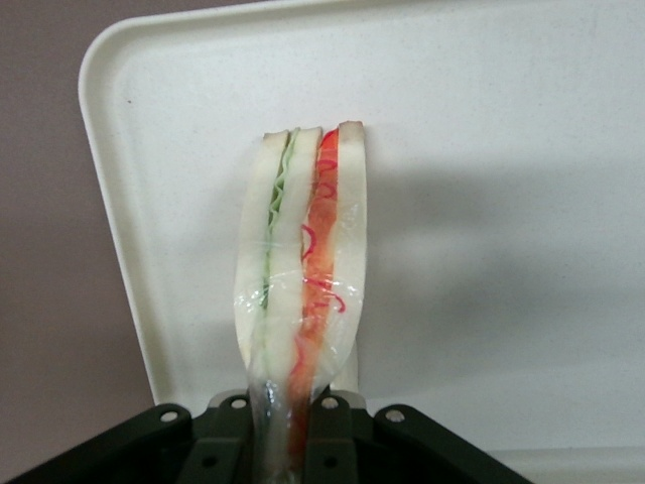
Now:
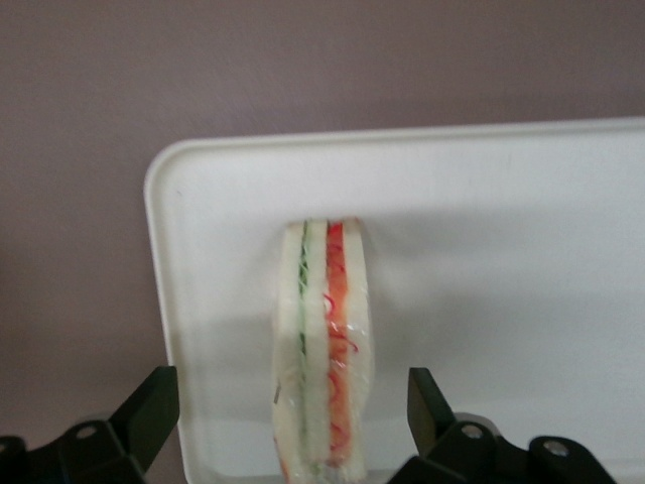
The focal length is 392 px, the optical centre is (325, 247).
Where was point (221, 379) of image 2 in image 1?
[204, 345]
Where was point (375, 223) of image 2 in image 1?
[395, 131]
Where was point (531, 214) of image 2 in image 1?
[623, 107]
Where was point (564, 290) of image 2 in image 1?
out of view
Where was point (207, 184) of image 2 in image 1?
[163, 85]
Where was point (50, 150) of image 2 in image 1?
out of view
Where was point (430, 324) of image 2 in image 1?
[473, 269]
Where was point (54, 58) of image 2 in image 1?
out of view
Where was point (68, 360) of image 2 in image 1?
[19, 324]
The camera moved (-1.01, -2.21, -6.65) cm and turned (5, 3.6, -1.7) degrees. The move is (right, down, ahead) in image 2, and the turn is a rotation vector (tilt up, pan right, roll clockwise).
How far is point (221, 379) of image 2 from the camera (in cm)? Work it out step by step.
Same point in image 1: (204, 345)
Lens distortion: small
Corrected for the turn = (204, 345) rotated by (-5, -3.6, 1.7) degrees = (169, 381)
Parallax in x = 169 - 221 = -52 px
Pixels from centre = 169 - 325 = -156 px
Depth = (focal length × move right - pixels from centre × move ahead) / parallax = (392 × (-1.01) - (-156) × (-6.65)) / (-52) = (-395.92 - 1037.4) / (-52) = -1433.32 / (-52) = 27.6 cm
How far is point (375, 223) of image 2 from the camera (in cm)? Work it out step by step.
Same point in image 1: (395, 131)
Lens distortion: small
Corrected for the turn = (395, 131) rotated by (-5, -3.6, 1.7) degrees = (371, 170)
Parallax in y = 170 - 223 = -53 px
Pixels from centre = 170 - 247 = -77 px
Depth = (focal length × move down - pixels from centre × move ahead) / parallax = (392 × (-2.21) - (-77) × (-6.65)) / (-53) = (-866.32 - 512.05) / (-53) = -1378.37 / (-53) = 26.0 cm
